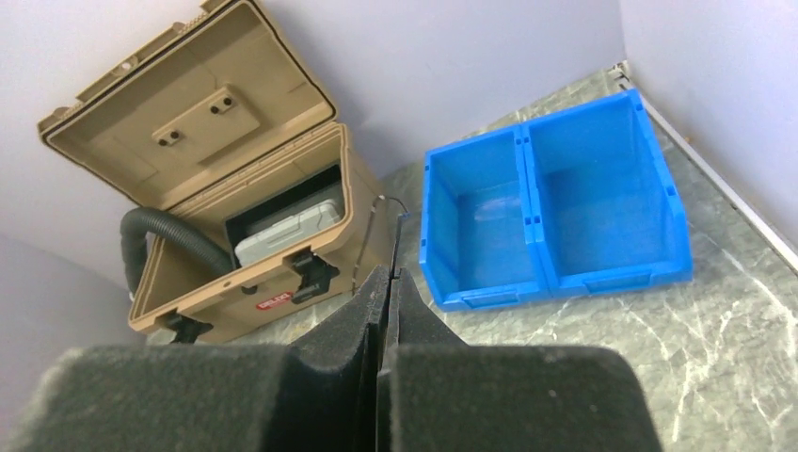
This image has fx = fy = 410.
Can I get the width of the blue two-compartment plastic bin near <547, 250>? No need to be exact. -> 30 cm.
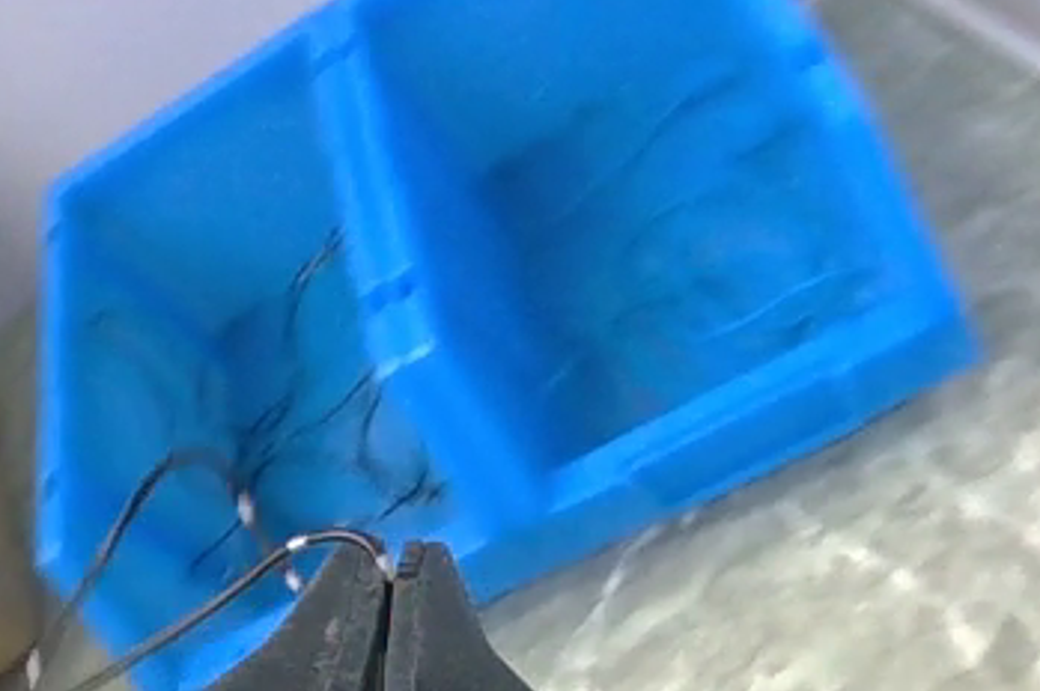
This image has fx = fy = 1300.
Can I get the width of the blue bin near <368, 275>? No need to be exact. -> 30 cm.
